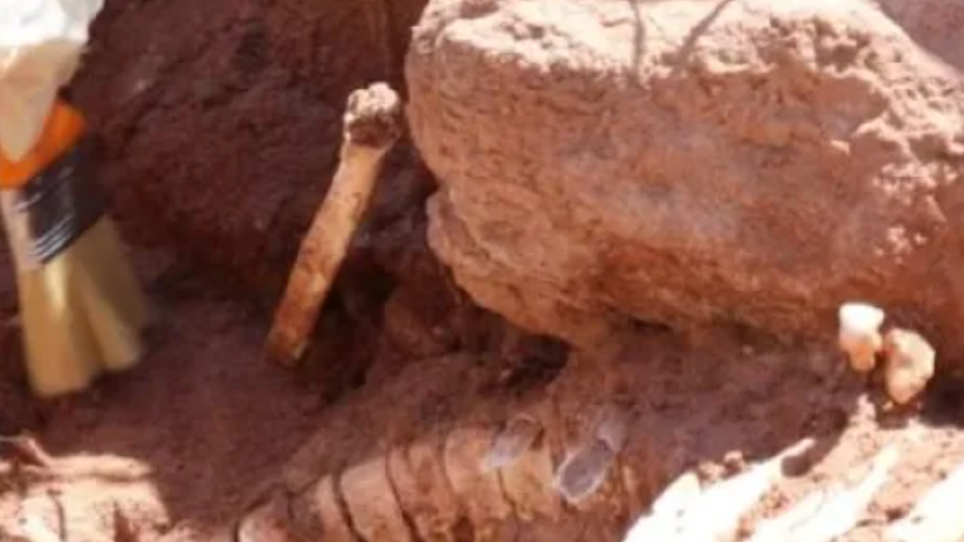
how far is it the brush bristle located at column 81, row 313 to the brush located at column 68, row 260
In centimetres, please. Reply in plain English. Straight-line distance, the brush bristle located at column 81, row 313 to the brush located at column 68, row 260: 3.1 centimetres.
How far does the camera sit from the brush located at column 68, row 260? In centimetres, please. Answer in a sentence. The distance between the lens and the brush located at column 68, row 260 is 126.0 centimetres.
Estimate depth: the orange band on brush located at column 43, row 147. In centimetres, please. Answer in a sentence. The range from the camera to the orange band on brush located at column 43, row 147 is 123.4 centimetres.
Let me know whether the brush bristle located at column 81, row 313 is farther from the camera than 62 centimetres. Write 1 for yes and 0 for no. 1
